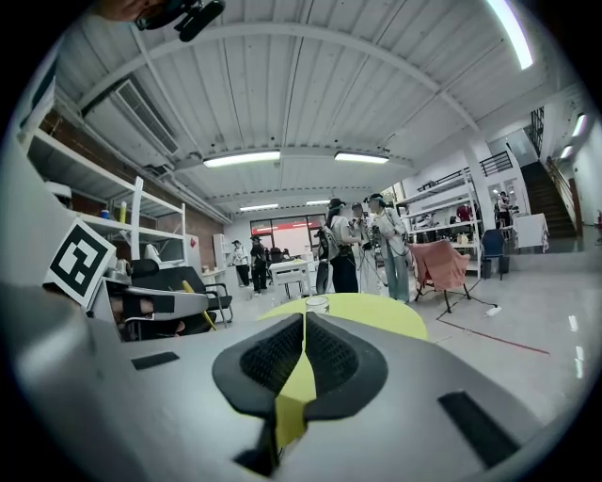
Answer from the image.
What's the spatial distance between pixel column 274, row 204 and pixel column 280, row 185? In metres, please. Round it. Digits only.
0.9
Compute the depth of pixel column 280, row 185 in camera coordinates. In metres, please. Round it. Digits only.
4.4
How far off is pixel column 226, row 184 from whoever took this picture? In metres, please. Round it. Digits only.
3.6
i need the depth for pixel column 396, row 306
In metres, please. Round it. Digits only.
0.5
I want to know how far pixel column 274, row 204 is from the camera. In metres, please. Round it. Digits only.
5.1
